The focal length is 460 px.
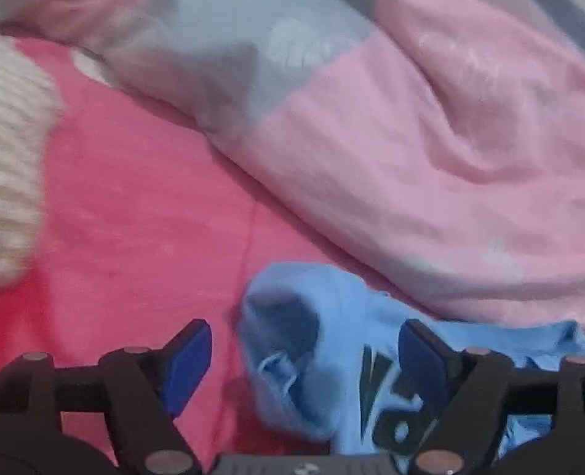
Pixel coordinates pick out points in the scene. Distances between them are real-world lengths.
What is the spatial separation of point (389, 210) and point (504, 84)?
0.498 ft

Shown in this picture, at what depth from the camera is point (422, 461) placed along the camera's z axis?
0.206ft

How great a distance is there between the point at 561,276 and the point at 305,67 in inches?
9.48

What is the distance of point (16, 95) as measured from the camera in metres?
0.19

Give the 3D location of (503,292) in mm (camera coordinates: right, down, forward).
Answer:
(148, 40, 297)

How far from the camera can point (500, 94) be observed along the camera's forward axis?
1.049 feet

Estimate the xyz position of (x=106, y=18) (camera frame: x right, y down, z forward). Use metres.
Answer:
(-0.139, -0.160, 0.291)

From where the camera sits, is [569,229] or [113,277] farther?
[569,229]

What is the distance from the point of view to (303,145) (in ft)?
0.93

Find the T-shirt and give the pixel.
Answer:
(333, 355)

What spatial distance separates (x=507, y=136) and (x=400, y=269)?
0.14 meters

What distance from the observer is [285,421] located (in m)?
0.19

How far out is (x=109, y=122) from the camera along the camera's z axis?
28.6 centimetres

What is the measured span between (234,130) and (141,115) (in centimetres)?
7.1

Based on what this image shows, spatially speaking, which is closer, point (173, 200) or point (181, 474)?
point (181, 474)

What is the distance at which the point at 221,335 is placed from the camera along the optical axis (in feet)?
0.77

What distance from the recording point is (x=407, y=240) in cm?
28.4

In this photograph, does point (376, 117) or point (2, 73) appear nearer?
point (2, 73)
